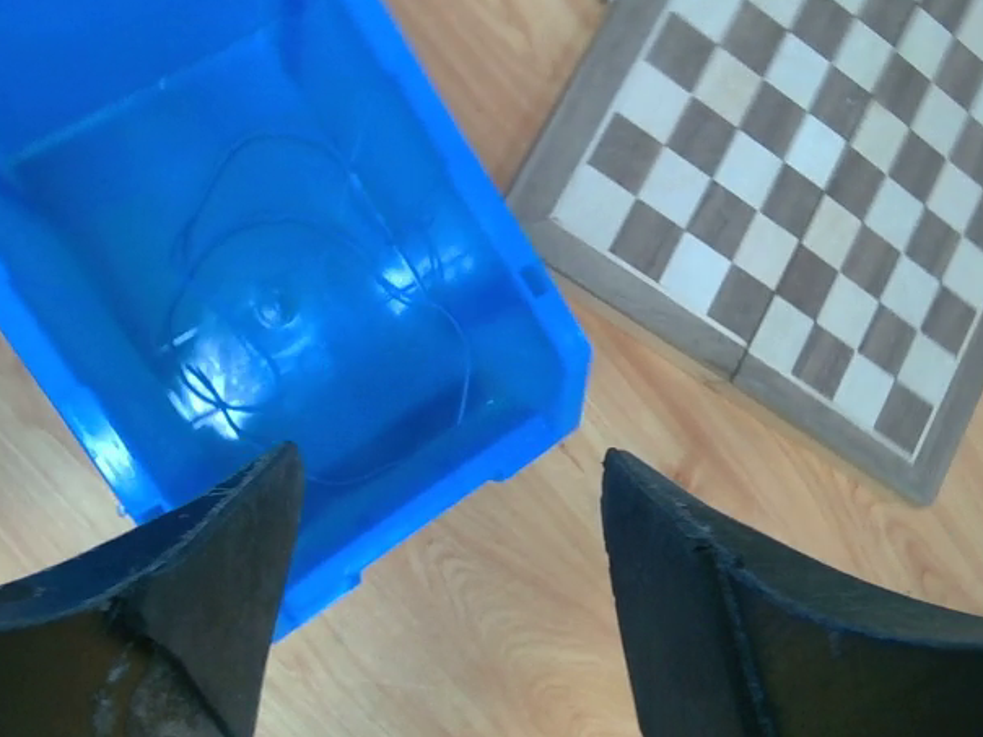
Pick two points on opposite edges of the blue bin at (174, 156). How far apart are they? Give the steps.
Physical span: about 14.8 cm
Edges: (8, 339), (409, 55)
Span in pixels = sqrt((409 - 8)^2 + (339 - 55)^2) = 491 px
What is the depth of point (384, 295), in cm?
33.1
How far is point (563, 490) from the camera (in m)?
0.356
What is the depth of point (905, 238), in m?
0.376
